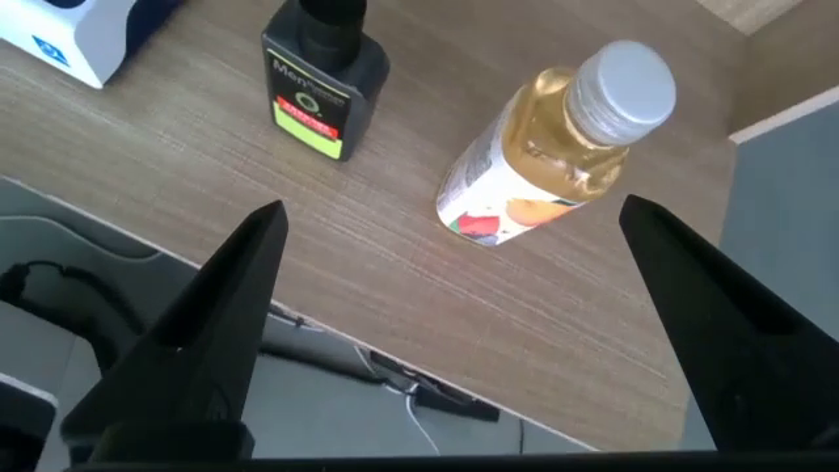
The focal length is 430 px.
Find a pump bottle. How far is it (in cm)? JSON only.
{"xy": [321, 72], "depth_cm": 22.0}
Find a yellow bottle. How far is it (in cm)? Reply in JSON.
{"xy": [564, 150], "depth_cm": 17.8}
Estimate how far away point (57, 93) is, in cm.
27.5
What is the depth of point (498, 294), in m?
0.327
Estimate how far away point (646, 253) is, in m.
0.108
